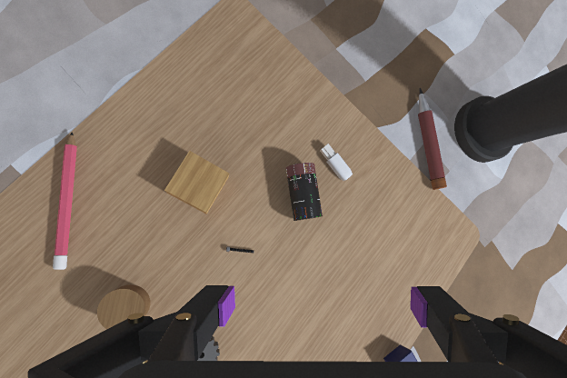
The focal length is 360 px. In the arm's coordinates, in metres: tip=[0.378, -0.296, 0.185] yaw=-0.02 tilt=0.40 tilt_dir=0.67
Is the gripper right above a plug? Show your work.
Plug: at (336, 163)
Where the gripper would land: (249, 262)
Gap right in the image ≈ 0.098 m
Gap up in the image ≈ 0.116 m
Image right, in the arm's axes = (cos(yaw), sin(yaw)) = (cos(-0.02), sin(-0.02)) = (1.000, -0.020)
Image up, in the arm's axes = (-sin(yaw), cos(yaw)) = (0.020, 1.000)
Move = gap right × image right + gap up × image up = 0.098 × (1.000, -0.020) + 0.116 × (0.020, 1.000) = (0.100, 0.114) m
New position = tip + move = (0.378, -0.296) + (0.100, 0.114) = (0.478, -0.182) m
Length of the move = √(0.100² + 0.114²) = 0.152 m
Lined up (within 0.02 m)? 0.152 ≥ 0.02, so no
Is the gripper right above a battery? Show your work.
Battery: at (303, 191)
Where the gripper would land: (249, 262)
Gap right in the image ≈ 0.052 m
Gap up in the image ≈ 0.077 m
Image right, in the arm's axes = (cos(yaw), sin(yaw)) = (cos(-0.02), sin(-0.02)) = (1.000, -0.020)
Image up, in the arm's axes = (-sin(yaw), cos(yaw)) = (0.020, 1.000)
Move = gap right × image right + gap up × image up = 0.052 × (1.000, -0.020) + 0.077 × (0.020, 1.000) = (0.054, 0.076) m
New position = tip + move = (0.378, -0.296) + (0.054, 0.076) = (0.432, -0.220) m
Length of the move = √(0.054² + 0.076²) = 0.093 m
Lined up (within 0.02 m)? 0.093 ≥ 0.02, so no
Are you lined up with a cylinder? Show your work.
Cylinder: at (123, 304)
Where the gripper would land: (249, 262)
Gap right in the image ≈ -0.117 m
Gap up in the image ≈ -0.035 m
Image right, in the arm's axes = (cos(yaw), sin(yaw)) = (cos(-0.02), sin(-0.02)) = (1.000, -0.020)
Image up, in the arm's axes = (-sin(yaw), cos(yaw)) = (0.020, 1.000)
Move = gap right × image right + gap up × image up = -0.117 × (1.000, -0.020) + (-0.035) × (0.020, 1.000) = (-0.118, -0.033) m
New position = tip + move = (0.378, -0.296) + (-0.118, -0.033) = (0.260, -0.329) m
Length of the move = √((-0.118)² + (-0.033)²) = 0.123 m
Lined up (within 0.02 m)? 0.123 ≥ 0.02, so no
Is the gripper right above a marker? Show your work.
Marker: at (431, 144)
Where the gripper would land: (249, 262)
Gap right in the image ≈ 0.226 m
Gap up in the image ≈ 0.149 m
Image right, in the arm's axes = (cos(yaw), sin(yaw)) = (cos(-0.02), sin(-0.02)) = (1.000, -0.020)
Image up, in the arm's axes = (-sin(yaw), cos(yaw)) = (0.020, 1.000)
Move = gap right × image right + gap up × image up = 0.226 × (1.000, -0.020) + 0.149 × (0.020, 1.000) = (0.229, 0.144) m
New position = tip + move = (0.378, -0.296) + (0.229, 0.144) = (0.607, -0.152) m
Length of the move = √(0.229² + 0.144²) = 0.271 m
Lined up (within 0.02 m)? 0.271 ≥ 0.02, so no
